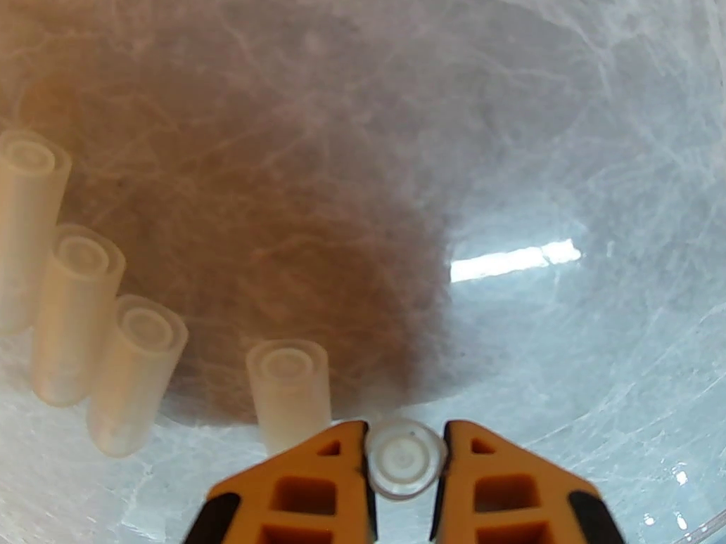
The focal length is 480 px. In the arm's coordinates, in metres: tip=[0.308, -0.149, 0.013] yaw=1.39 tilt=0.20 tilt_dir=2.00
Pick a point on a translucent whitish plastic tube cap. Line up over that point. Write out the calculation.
Translucent whitish plastic tube cap: at (406, 455)
Going straight down, the gripper lands at: (367, 420)
Gap right in the picture ≈ 0.004 m
Gap up in the picture ≈ 0.006 m (measured in the arm's xy plane; from this camera angle, the point appears below the landing spot)
Picture right, in the arm's axes = (cos(yaw), sin(yaw)) = (cos(1.39), sin(1.39)) = (0.180, 0.984)
Picture up, in the arm's axes = (-sin(yaw), cos(yaw)) = (-0.984, 0.180)
Move = gap right × picture right + gap up × picture up = 0.004 × (0.180, 0.984) + 0.006 × (-0.984, 0.180) = (-0.005, 0.005) m
Goal = tip + move = (0.308, -0.149) + (-0.005, 0.005) = (0.303, -0.144) m
Length of the move = √((-0.005)² + 0.005²) = 0.007 m
Lined up already (within 0.02 m)? 0.007 < 0.02, so yes
